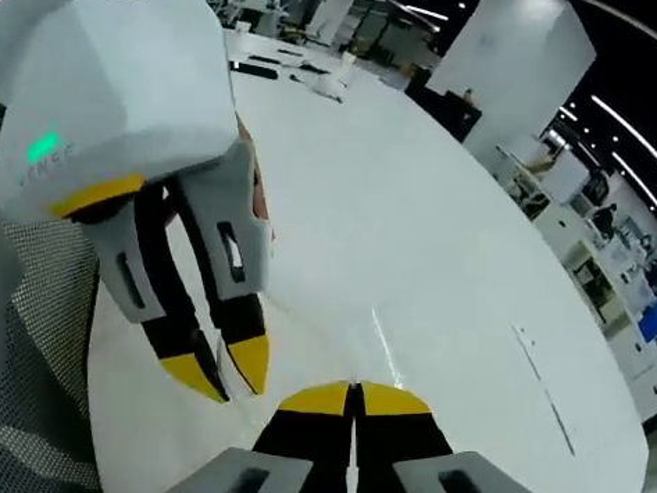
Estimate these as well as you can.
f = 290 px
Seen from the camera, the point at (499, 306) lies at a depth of 0.451 m.
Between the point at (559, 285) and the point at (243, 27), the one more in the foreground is the point at (559, 285).
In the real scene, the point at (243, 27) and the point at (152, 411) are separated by 1.430 m, point to point.
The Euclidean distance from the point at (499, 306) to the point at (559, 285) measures 0.448 m.
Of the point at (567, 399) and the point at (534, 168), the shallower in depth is the point at (567, 399).
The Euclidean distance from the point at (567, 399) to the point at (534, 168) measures 2.285 m.
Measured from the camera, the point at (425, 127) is 1.120 m away.
